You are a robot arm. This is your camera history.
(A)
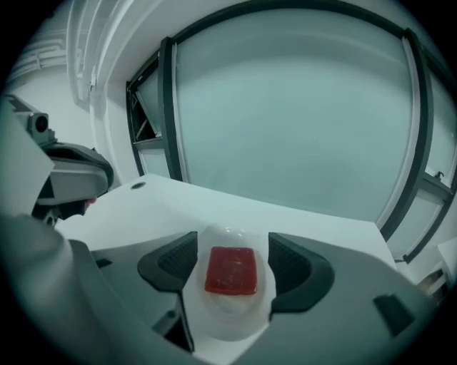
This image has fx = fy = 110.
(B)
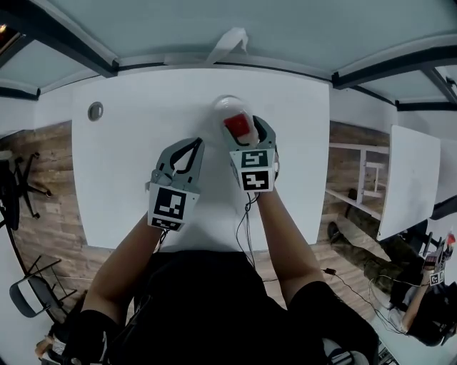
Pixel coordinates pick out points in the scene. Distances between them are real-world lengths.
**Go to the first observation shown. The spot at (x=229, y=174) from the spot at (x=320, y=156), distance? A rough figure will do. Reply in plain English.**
As the crow flies, the spot at (x=229, y=174) to the spot at (x=320, y=156) is 556 mm.

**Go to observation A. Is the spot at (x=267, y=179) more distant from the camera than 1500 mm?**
No.

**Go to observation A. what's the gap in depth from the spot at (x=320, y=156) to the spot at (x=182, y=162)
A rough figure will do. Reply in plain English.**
Compared with the spot at (x=320, y=156), the spot at (x=182, y=162) is farther from the lens by 412 mm.

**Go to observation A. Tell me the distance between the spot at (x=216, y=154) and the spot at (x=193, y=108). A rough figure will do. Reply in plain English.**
Between the spot at (x=216, y=154) and the spot at (x=193, y=108), the distance is 363 mm.

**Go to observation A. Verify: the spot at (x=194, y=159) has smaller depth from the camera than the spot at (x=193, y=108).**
No.

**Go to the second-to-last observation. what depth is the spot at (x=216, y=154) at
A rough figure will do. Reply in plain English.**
The camera depth at the spot at (x=216, y=154) is 722 mm.

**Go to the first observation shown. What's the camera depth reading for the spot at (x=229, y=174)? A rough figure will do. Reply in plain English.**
The picture puts the spot at (x=229, y=174) at a depth of 748 mm.

